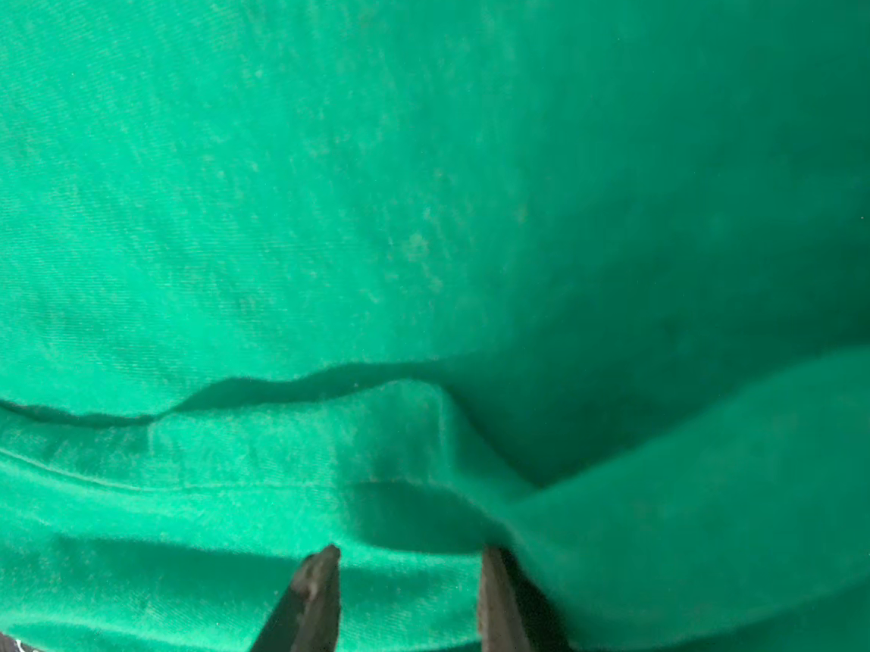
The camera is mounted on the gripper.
Need to align with the green cloth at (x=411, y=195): what's my horizontal and vertical correction?
A) 0.1 centimeters to the left, 6.3 centimeters up
B) 0.1 centimeters to the left, 6.3 centimeters down
Answer:
A
The green cloth — how far ahead of the fingertips along the approach axis?
A) 1.8 centimeters
B) 2.9 centimeters
Answer:
A
